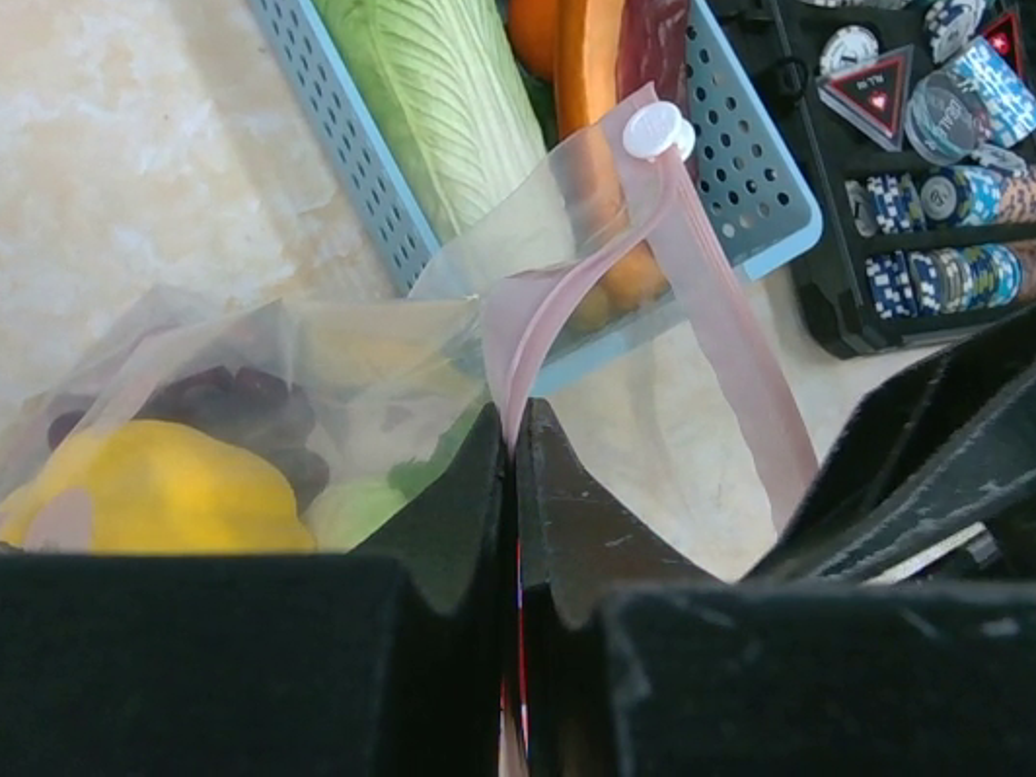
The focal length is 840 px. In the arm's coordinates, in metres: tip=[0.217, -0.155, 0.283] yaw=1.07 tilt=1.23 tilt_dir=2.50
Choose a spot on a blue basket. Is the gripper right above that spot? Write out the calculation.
Blue basket: pixel (754, 191)
Spot straight below the gripper: (304, 528)
Gap right in the picture ~ 0.221 m
Gap up in the picture ~ 0.183 m
Picture right, in the arm's axes = (cos(yaw), sin(yaw)) = (cos(1.07), sin(1.07)) = (0.480, 0.877)
Picture up, in the arm's axes = (-sin(yaw), cos(yaw)) = (-0.877, 0.480)
Move = gap right * picture right + gap up * picture up = 0.221 * (0.480, 0.877) + 0.183 * (-0.877, 0.480) = (-0.054, 0.282) m
Goal = tip + move = (0.217, -0.155) + (-0.054, 0.282) = (0.163, 0.127) m
Length of the move = sqrt((-0.054)**2 + 0.282**2) = 0.287 m
Lined up (within 0.02 m)? 0.287 >= 0.02, so no
